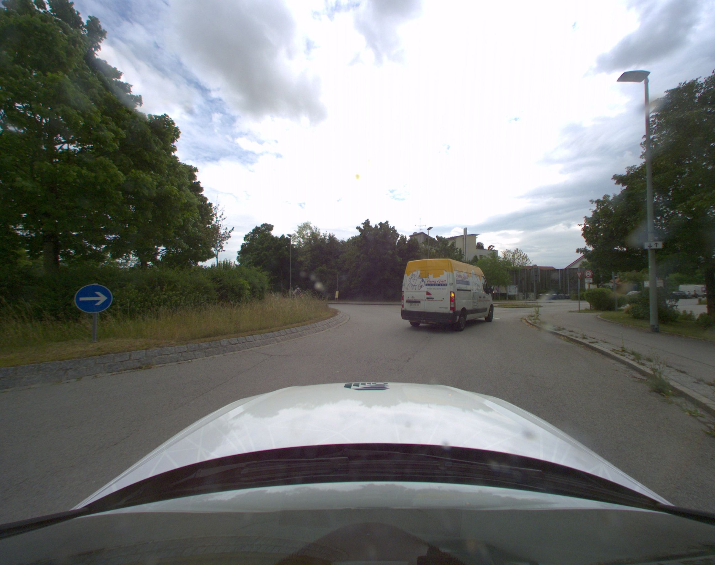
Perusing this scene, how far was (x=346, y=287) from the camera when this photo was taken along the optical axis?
32.7 m

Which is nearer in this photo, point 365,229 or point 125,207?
point 125,207

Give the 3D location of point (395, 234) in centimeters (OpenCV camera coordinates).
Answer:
(365, -503, 2963)

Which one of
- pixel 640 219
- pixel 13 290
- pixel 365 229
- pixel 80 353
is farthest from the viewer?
pixel 365 229

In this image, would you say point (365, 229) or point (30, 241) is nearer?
point (30, 241)

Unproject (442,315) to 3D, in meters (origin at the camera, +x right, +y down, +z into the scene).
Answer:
(2.57, 1.09, 8.55)

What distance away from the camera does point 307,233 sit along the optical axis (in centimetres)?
3982

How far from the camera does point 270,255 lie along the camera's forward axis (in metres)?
33.8

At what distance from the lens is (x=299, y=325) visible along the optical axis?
329 inches

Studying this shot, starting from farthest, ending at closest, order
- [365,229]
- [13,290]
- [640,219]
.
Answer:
[365,229] → [640,219] → [13,290]

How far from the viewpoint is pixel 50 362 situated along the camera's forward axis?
4.32 meters

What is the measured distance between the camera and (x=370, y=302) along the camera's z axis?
1115 inches

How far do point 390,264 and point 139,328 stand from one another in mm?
24429

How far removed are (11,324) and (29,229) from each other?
34.3ft

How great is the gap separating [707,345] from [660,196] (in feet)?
29.5

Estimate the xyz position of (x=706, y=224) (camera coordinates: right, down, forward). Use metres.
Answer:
(10.84, -1.75, 8.43)

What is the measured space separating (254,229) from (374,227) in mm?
26841

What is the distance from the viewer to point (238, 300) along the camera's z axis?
11.0m

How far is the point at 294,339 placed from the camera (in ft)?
24.0

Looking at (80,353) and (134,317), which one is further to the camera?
(134,317)

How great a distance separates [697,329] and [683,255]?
4.22 meters

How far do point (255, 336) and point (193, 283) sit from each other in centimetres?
447
